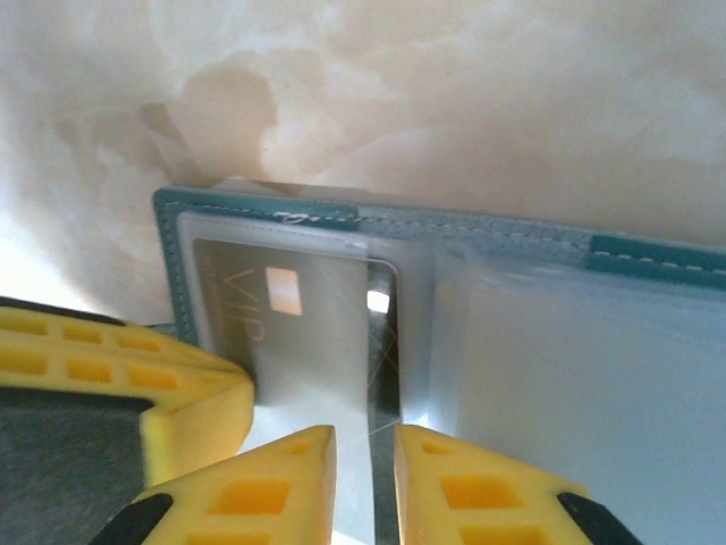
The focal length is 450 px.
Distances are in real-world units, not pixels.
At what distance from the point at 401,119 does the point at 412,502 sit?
0.209 feet

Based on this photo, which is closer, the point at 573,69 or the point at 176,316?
the point at 573,69

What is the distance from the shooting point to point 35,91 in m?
0.121

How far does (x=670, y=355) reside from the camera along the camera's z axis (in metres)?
0.075

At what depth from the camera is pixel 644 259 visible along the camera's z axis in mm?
72

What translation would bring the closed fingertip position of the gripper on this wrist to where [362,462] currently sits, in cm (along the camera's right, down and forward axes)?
(-0.1, 1.0, 1.6)

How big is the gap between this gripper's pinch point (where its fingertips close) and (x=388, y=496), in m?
0.025

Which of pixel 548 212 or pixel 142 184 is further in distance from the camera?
pixel 142 184

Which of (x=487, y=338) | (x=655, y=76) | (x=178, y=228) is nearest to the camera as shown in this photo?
(x=655, y=76)

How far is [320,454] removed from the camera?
76mm

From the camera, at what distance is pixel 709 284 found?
6.9cm

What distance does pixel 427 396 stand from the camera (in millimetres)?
96

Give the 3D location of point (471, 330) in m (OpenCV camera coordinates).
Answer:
(0.021, 0.010, 0.087)

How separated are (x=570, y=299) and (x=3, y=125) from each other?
0.162 meters

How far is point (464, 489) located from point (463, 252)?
0.133 ft

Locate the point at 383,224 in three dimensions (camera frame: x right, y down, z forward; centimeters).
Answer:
(0.4, -1.0, 8.8)

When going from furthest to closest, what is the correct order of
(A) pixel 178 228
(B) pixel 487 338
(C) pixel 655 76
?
(A) pixel 178 228 → (B) pixel 487 338 → (C) pixel 655 76

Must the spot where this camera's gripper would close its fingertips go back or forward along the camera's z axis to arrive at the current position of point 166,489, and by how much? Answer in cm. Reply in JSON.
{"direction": "back", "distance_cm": 2.8}

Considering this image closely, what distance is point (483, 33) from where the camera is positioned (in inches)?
2.76

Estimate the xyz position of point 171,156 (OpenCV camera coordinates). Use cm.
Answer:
(-4.7, -3.0, 10.8)

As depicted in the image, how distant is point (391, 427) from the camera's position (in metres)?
0.102

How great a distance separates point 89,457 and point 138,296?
0.234 feet

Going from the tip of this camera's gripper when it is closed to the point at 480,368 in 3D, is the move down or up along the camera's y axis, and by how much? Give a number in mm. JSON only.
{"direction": "up", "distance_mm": 17}

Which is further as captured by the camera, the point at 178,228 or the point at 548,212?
the point at 178,228

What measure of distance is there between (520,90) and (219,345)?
93 mm

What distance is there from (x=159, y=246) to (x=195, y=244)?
22mm

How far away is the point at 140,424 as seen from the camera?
0.254 ft
